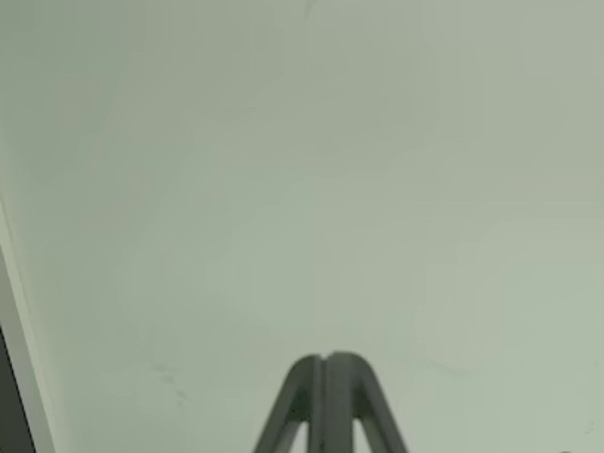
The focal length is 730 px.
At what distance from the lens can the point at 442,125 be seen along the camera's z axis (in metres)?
0.478

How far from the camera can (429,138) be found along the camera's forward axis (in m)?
0.482

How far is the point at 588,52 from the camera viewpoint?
0.450 meters

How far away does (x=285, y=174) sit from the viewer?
1.665 ft

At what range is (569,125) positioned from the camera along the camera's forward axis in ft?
1.510
